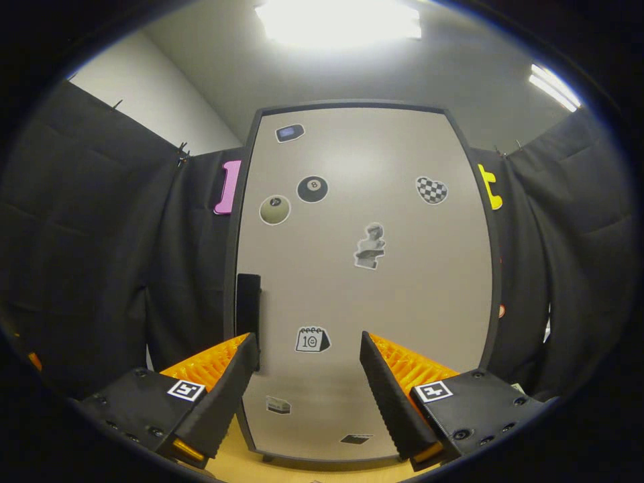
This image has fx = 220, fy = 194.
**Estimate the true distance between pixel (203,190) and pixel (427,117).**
Approx. 111.7 centimeters.

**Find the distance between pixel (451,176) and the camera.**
Approx. 27.0 centimeters.

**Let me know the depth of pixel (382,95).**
Approx. 176.3 centimeters.

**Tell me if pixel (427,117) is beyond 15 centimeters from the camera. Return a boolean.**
True

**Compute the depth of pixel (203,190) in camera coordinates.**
Approx. 102.8 centimeters.

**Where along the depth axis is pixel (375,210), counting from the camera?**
Approx. 27.7 centimeters.

